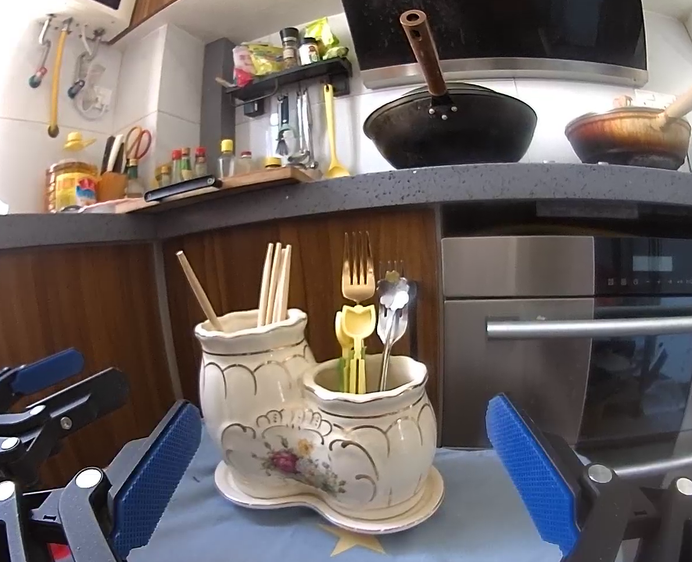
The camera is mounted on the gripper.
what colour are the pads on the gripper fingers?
blue with black edges
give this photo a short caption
robot gripper facing a kitchen utensil holder
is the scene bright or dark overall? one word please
bright
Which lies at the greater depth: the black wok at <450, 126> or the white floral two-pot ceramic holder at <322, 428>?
The black wok.
